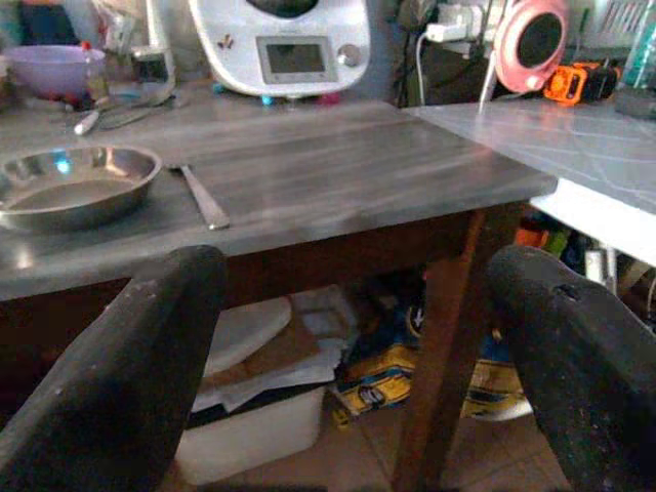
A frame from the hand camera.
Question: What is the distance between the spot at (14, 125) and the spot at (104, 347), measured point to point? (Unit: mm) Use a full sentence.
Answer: As the crow flies, the spot at (14, 125) to the spot at (104, 347) is 638 mm.

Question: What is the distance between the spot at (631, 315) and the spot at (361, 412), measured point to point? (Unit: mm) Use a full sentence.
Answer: As the crow flies, the spot at (631, 315) to the spot at (361, 412) is 948 mm.

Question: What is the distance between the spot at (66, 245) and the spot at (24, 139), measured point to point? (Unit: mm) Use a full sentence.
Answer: As the crow flies, the spot at (66, 245) to the spot at (24, 139) is 297 mm.

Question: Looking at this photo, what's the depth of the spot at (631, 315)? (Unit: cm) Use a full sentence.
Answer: Seen from the camera, the spot at (631, 315) lies at a depth of 7 cm.

